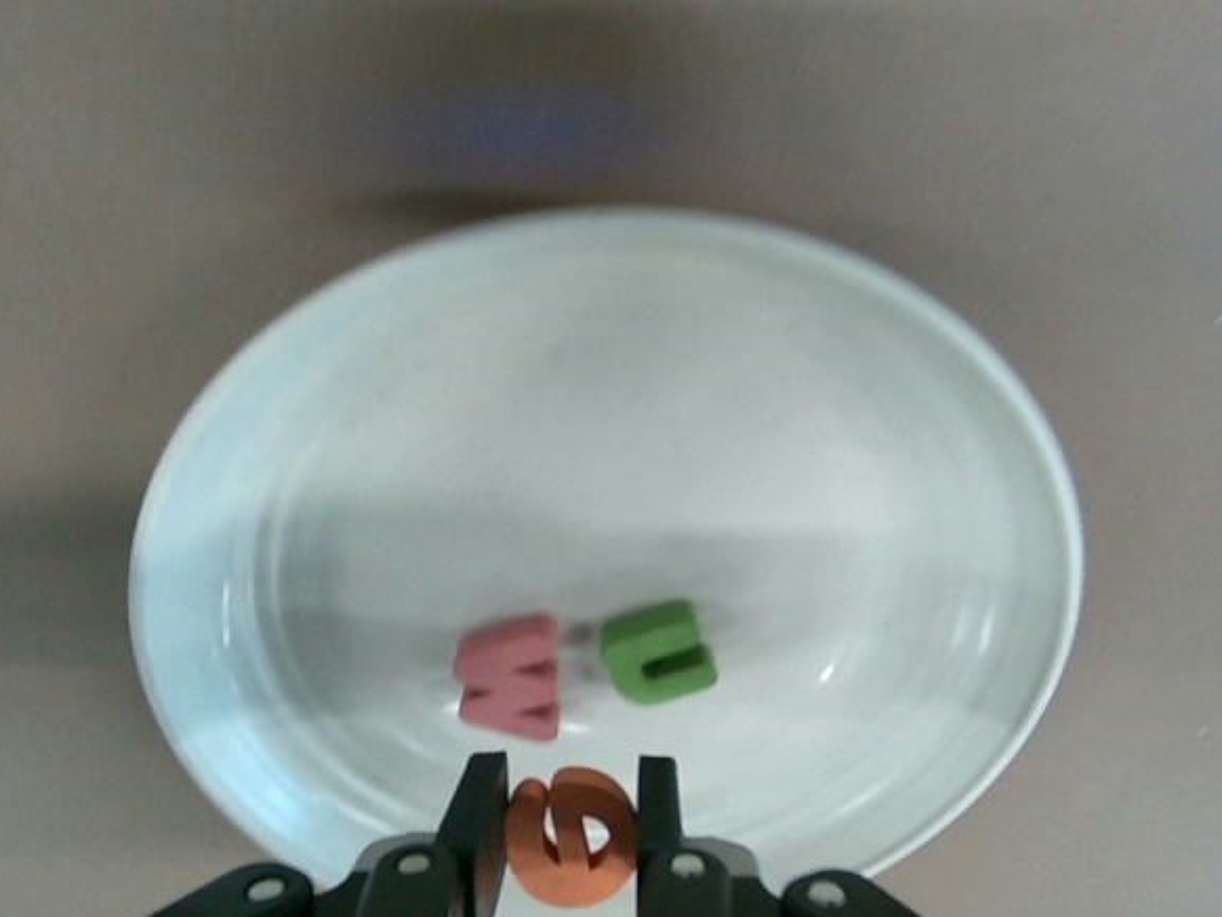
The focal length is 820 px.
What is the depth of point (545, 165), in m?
0.146
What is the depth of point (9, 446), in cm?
16.7
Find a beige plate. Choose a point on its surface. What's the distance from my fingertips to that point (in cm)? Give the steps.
Where the fingertips would meet: pixel (576, 804), depth ≈ 16.4 cm
Beige plate: pixel (583, 318), depth ≈ 15.4 cm
Forward = object depth − fingertip depth = 15.4 − 16.4 = -1.0 cm
Right of the fingertips ≈ 0.2 cm
Down from the fingertips ≈ -9.6 cm
Distance = √(forward² + right² + down²) = √((-1.0)² + 0.2² + (-9.6)²) = 9.7 cm
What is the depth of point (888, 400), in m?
0.164
